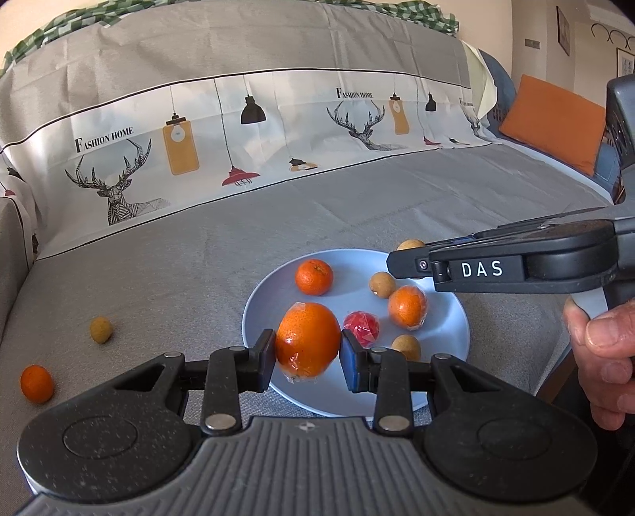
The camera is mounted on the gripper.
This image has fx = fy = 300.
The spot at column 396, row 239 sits 39.6 cm from the camera.
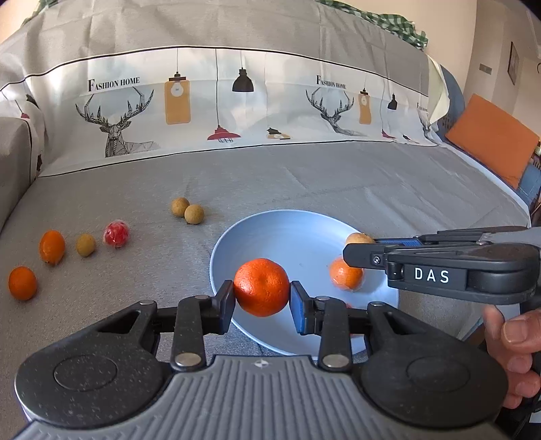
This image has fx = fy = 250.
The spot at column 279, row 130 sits 63.4 cm from the camera.
